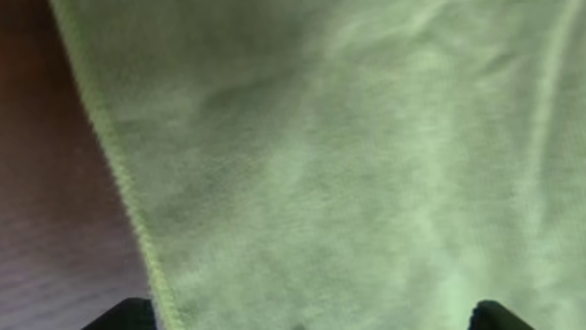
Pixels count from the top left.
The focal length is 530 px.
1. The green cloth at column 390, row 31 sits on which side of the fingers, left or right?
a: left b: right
b
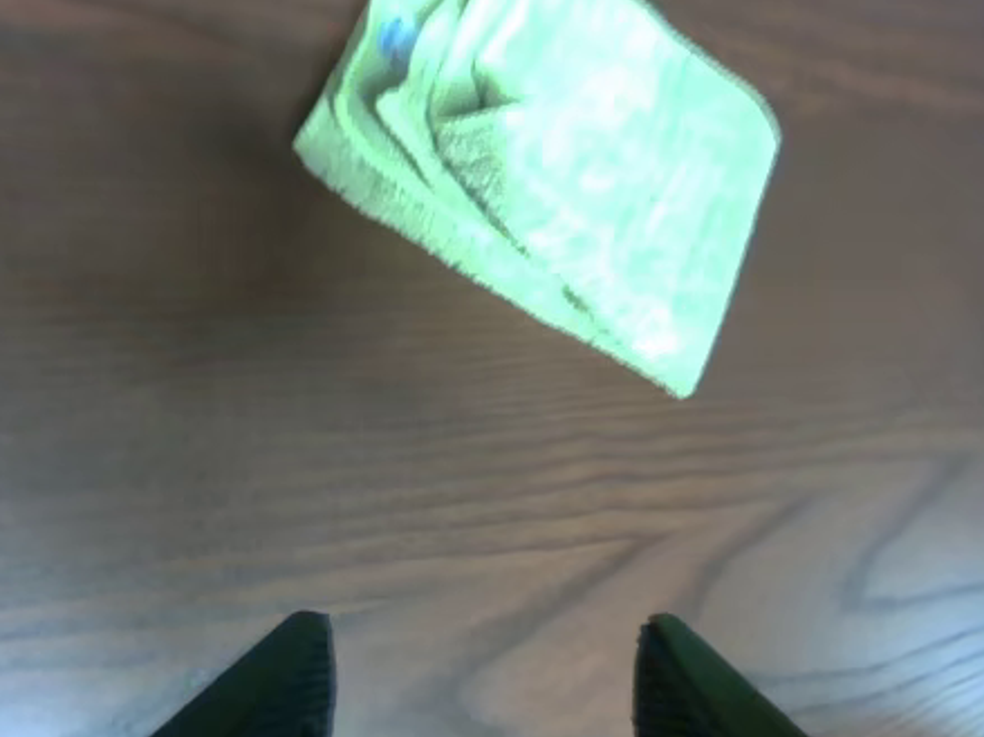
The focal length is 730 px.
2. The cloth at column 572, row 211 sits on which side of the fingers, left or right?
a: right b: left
a
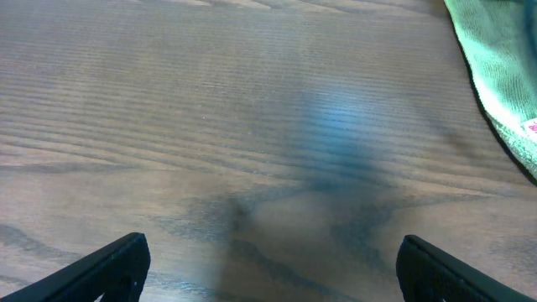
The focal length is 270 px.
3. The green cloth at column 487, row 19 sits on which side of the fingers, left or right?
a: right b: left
a
